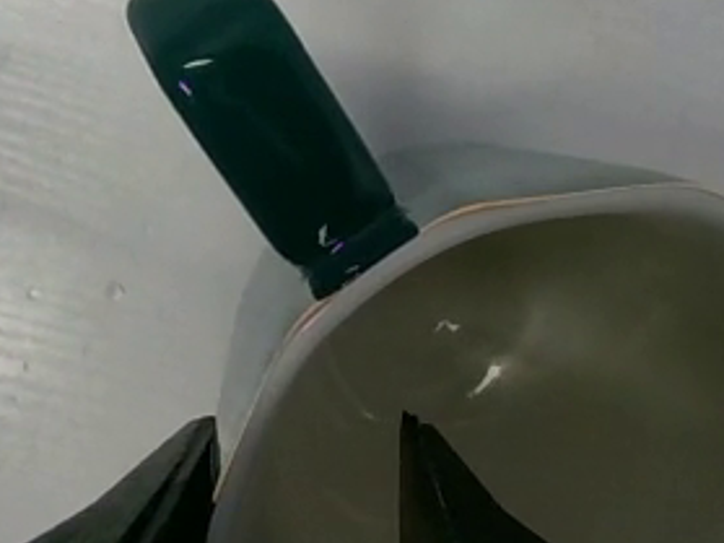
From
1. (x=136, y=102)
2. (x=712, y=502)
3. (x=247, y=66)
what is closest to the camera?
(x=247, y=66)

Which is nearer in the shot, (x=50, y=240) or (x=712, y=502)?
(x=712, y=502)

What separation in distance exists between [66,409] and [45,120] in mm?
60

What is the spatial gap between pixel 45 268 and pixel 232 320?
4.0 cm

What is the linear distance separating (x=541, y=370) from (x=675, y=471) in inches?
1.57

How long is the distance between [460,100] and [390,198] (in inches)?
4.02

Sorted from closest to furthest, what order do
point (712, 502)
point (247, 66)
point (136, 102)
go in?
1. point (247, 66)
2. point (712, 502)
3. point (136, 102)

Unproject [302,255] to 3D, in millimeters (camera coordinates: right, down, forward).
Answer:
(-7, -2, 113)

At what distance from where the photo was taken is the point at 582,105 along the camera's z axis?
215 millimetres

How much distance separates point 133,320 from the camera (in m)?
0.213

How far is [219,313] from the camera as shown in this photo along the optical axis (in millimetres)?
215

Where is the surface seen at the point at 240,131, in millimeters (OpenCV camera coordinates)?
(-13, -15, 110)

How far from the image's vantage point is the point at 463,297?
8.00 inches

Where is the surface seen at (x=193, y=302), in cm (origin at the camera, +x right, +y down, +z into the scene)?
(-3.5, 0.7, 21.3)

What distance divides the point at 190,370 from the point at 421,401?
0.050 m

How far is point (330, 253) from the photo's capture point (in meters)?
0.113

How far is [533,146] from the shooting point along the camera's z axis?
0.216m

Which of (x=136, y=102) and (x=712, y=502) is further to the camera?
(x=136, y=102)

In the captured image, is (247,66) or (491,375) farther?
(491,375)

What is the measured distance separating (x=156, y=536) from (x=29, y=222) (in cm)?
12.1

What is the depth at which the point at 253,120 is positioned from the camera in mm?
109

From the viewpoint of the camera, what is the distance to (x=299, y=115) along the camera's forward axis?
110 millimetres

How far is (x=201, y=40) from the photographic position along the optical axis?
0.108 meters
